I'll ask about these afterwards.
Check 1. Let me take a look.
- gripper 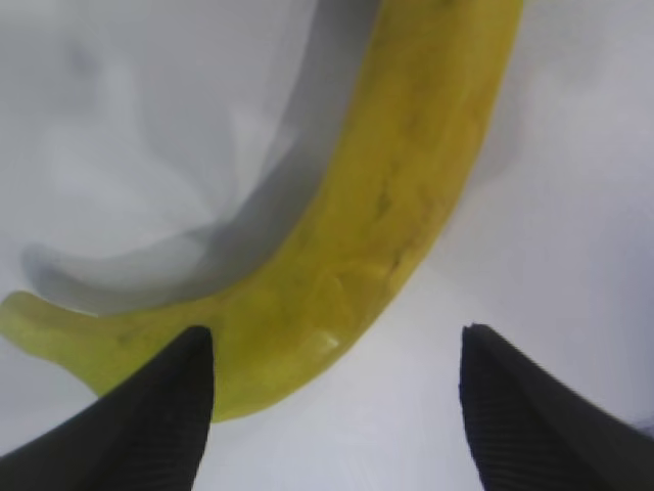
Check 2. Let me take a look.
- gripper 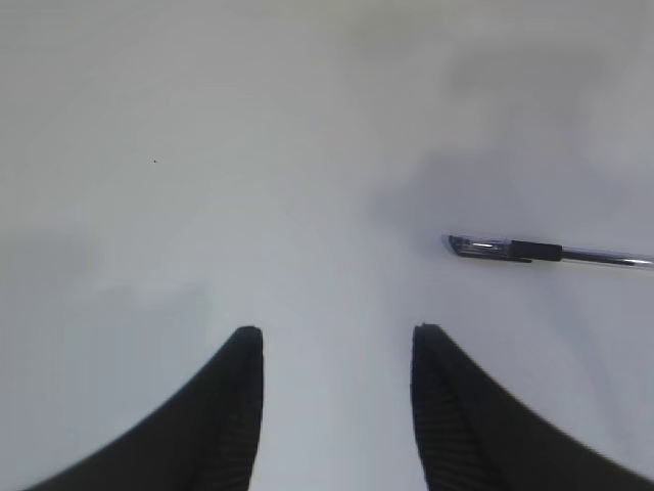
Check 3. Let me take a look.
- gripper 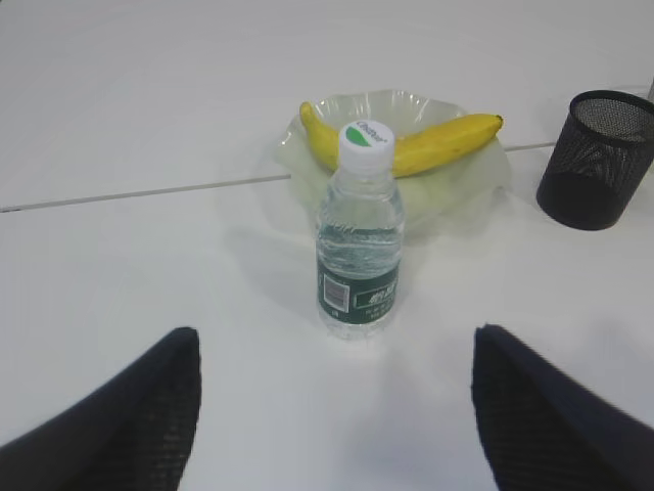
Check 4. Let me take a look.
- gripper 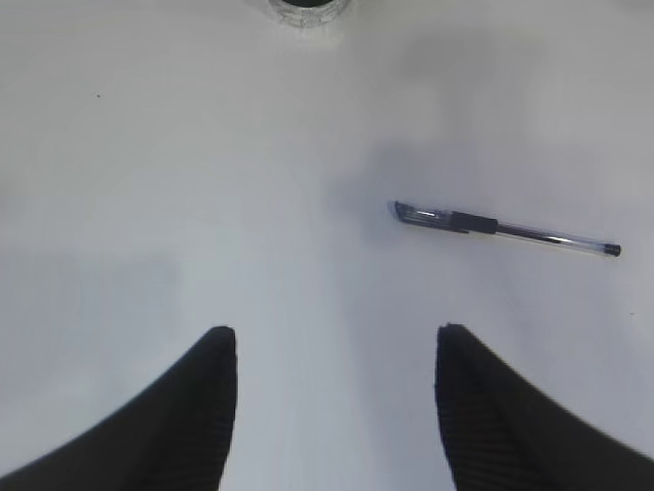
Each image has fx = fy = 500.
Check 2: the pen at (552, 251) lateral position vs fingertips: right 13.6 cm
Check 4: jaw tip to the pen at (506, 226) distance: 24.6 cm
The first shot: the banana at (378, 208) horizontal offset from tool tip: right 0.9 cm
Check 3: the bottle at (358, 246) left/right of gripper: right
